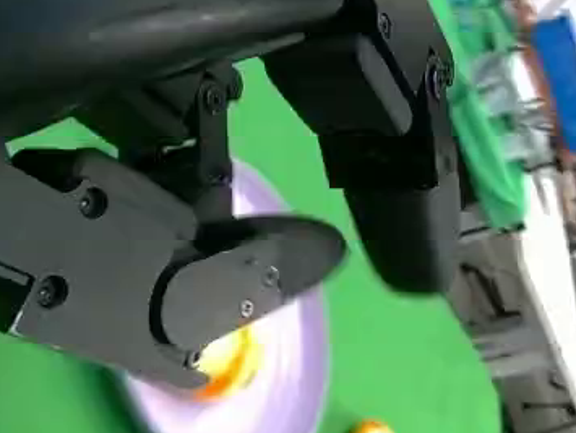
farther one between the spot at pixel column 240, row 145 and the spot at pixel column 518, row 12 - the spot at pixel column 518, row 12
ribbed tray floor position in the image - not in frame
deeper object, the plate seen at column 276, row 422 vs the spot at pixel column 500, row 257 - the spot at pixel column 500, row 257
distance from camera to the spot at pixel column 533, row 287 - 116.9 cm
